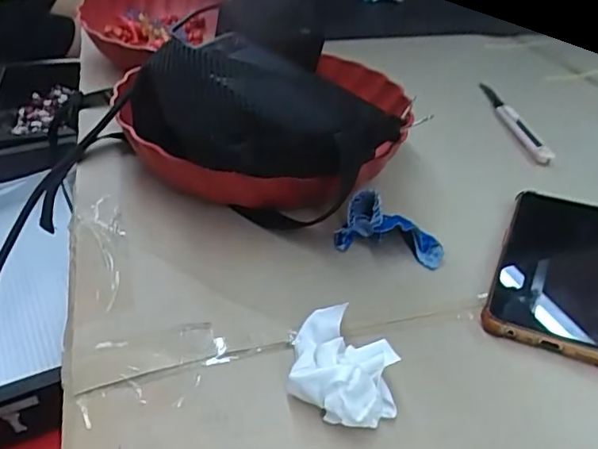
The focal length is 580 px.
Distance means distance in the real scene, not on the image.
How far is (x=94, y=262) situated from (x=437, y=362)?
22.7cm

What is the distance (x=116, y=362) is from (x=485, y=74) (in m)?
0.535

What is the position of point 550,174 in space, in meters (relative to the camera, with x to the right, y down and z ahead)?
(0.297, -0.059, 0.686)

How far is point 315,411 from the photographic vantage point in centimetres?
28.8

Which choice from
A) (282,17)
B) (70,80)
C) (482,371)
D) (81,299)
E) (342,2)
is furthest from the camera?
(70,80)

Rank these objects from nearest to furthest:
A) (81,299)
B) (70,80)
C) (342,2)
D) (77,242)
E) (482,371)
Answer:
(482,371) < (81,299) < (77,242) < (342,2) < (70,80)

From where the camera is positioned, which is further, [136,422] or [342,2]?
[342,2]

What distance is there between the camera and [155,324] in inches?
13.25

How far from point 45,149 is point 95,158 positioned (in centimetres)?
37.1

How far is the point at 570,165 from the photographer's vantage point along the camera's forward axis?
68.4 cm

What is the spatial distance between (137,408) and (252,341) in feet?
0.227

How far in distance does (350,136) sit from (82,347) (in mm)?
200

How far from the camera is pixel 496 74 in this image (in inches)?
26.39

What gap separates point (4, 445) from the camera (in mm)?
546

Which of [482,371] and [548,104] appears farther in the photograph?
[548,104]

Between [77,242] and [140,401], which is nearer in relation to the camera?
[140,401]

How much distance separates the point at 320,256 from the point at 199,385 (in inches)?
5.07

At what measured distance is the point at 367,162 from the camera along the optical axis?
16.00 inches

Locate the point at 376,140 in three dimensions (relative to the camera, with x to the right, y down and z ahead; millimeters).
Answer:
(53, -57, 397)

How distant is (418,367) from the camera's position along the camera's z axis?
31.9cm

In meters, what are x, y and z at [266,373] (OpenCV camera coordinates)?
(-0.018, 0.079, 0.310)

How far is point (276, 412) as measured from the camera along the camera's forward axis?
0.949 feet

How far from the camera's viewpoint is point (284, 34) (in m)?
0.496
